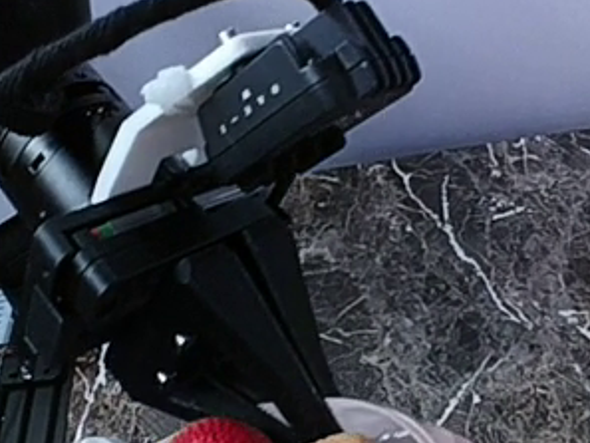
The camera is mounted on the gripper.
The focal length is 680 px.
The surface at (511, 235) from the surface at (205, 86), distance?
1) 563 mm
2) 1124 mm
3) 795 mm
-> 1
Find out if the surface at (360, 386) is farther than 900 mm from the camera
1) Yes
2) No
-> 2
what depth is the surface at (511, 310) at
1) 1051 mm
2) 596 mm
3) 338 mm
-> 2
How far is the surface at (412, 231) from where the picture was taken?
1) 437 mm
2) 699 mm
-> 2
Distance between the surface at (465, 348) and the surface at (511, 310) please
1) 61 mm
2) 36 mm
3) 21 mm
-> 1
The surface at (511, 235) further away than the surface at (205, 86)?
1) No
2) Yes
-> 2
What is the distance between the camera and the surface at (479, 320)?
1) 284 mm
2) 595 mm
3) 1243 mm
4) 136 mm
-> 2
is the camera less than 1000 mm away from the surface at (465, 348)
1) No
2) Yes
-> 2
